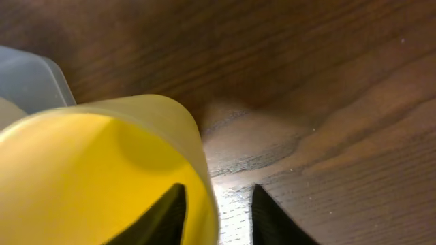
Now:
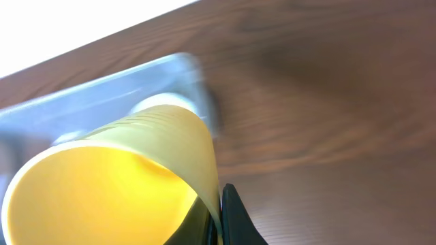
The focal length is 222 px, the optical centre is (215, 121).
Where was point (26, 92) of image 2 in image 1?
out of view
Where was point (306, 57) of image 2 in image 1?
out of view
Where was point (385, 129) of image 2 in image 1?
out of view
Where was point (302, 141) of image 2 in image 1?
[278, 130]
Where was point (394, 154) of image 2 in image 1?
out of view
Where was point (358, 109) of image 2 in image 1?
[410, 34]
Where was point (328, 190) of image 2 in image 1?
[337, 221]
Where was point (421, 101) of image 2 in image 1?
out of view
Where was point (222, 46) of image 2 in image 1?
out of view
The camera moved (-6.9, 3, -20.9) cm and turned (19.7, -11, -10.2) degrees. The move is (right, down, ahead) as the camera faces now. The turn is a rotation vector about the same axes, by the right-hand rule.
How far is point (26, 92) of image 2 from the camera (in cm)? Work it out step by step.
Match in image 1: out of view, so can't triangulate
Depth by eye ≈ 53.6 cm
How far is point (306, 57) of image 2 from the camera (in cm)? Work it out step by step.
Match in image 1: out of view, so can't triangulate
Depth by eye ≈ 35.4 cm
